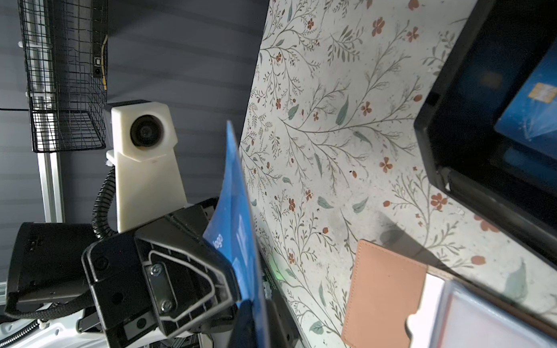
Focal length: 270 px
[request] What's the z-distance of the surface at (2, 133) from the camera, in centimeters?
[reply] 44.6 cm.
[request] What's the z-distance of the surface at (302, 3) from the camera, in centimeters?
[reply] 39.9 cm.
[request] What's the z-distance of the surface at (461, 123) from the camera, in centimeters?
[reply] 17.0 cm.
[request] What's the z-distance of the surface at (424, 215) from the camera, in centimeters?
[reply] 24.5 cm.
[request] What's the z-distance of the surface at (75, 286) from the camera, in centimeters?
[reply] 20.2 cm.
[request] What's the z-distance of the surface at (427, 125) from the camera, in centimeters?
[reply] 15.9 cm.
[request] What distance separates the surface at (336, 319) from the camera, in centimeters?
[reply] 34.0 cm.
